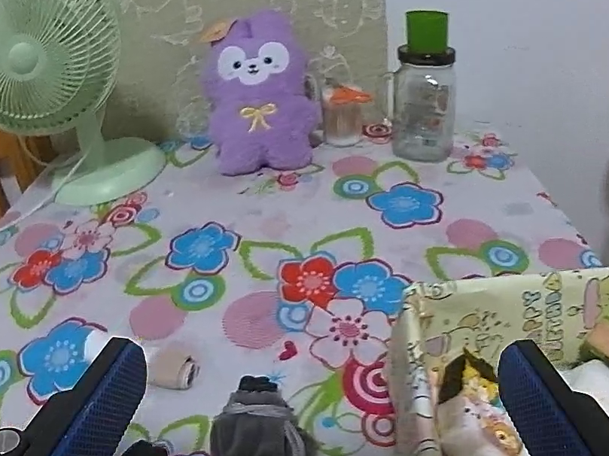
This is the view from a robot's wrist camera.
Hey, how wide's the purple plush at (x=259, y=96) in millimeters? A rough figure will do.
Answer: Roughly 126 mm.
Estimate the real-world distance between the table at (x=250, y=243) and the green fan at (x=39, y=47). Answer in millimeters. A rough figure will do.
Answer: The distance is about 306 mm.
